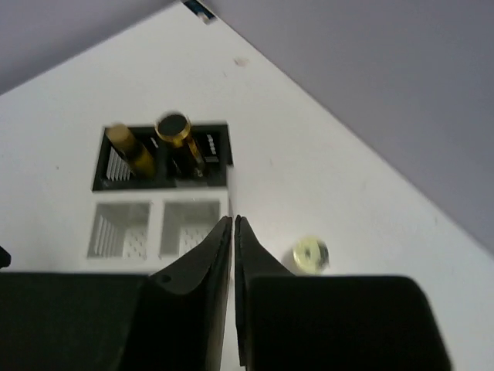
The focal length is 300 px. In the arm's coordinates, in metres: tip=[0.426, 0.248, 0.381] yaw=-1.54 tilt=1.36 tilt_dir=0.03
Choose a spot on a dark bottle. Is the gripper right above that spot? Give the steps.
Dark bottle: pixel (174, 131)
Going straight down, the gripper lands at: (241, 306)
Offset right in the picture ≈ -0.082 m
Offset up in the picture ≈ 0.172 m
Picture right, in the arm's axes = (cos(yaw), sin(yaw)) = (cos(-1.54), sin(-1.54)) = (0.031, -1.000)
Picture up, in the arm's axes = (-sin(yaw), cos(yaw)) = (1.000, 0.031)
Move = offset right * picture right + offset up * picture up = -0.082 * (0.031, -1.000) + 0.172 * (1.000, 0.031) = (0.169, 0.087) m
Goal = tip + move = (0.426, 0.248) + (0.169, 0.087) = (0.595, 0.335) m
Distance to move = sqrt(0.169^2 + 0.087^2) = 0.190 m
Lined up (within 0.02 m)? 0.190 >= 0.02, so no
